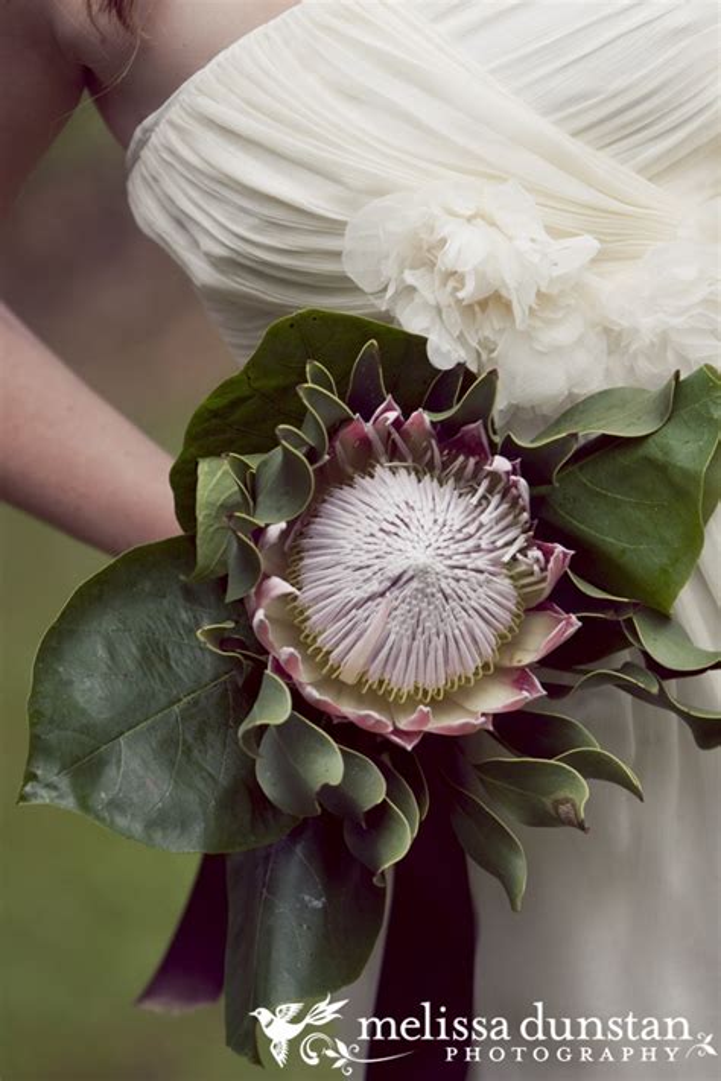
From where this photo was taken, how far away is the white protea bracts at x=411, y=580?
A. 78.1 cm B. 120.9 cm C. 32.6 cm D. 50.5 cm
A
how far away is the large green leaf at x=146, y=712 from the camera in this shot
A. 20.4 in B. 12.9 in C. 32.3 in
C
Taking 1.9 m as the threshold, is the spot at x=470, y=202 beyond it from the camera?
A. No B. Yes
A
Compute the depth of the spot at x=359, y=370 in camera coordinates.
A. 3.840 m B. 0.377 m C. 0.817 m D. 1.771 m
C
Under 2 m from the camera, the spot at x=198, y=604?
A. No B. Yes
B
